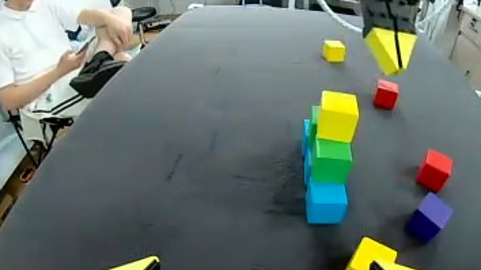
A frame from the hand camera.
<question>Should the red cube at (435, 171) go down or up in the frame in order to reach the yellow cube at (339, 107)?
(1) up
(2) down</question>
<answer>1</answer>
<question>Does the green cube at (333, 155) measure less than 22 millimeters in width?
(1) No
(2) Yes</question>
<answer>1</answer>
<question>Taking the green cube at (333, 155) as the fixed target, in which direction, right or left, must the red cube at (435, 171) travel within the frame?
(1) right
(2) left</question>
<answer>2</answer>
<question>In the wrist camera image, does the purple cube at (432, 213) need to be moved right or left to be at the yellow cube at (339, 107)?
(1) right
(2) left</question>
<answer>2</answer>
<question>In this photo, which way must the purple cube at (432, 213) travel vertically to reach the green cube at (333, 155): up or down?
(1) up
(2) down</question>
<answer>1</answer>
